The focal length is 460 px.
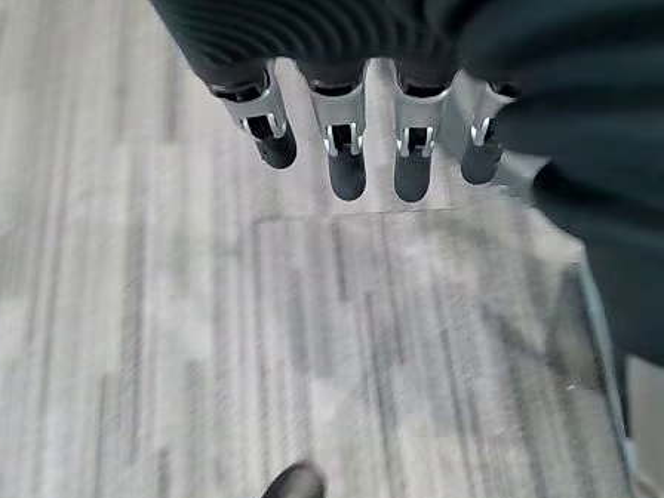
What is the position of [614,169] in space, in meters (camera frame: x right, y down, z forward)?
(0.039, -0.011, 0.060)

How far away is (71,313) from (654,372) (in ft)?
1.900

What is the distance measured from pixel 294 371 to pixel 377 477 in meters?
0.147

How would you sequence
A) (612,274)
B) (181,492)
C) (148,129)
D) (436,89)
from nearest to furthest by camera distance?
(612,274) → (436,89) → (181,492) → (148,129)

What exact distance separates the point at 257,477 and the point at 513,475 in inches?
11.15

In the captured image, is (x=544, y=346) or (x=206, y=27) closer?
(x=206, y=27)

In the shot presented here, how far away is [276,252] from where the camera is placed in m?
0.578

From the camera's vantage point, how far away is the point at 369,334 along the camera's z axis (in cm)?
54.9

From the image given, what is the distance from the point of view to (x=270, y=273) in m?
0.569

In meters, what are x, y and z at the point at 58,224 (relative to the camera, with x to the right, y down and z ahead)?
(-0.309, -0.028, 0.573)

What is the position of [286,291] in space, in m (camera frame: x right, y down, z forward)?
(-0.053, 0.051, 0.563)

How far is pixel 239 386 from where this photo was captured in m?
0.526

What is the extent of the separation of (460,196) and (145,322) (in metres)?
0.416

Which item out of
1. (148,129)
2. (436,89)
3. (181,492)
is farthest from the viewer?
(148,129)

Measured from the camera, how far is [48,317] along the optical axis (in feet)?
1.761

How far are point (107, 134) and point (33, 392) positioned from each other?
30.9 cm

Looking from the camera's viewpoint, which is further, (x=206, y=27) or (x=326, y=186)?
(x=326, y=186)

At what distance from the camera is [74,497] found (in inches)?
19.06

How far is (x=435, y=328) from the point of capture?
55.4 centimetres

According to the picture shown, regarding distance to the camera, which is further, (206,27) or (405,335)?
(405,335)

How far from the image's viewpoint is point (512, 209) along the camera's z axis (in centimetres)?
61.1

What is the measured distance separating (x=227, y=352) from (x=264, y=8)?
1.626 feet

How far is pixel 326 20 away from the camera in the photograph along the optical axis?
0.259 feet
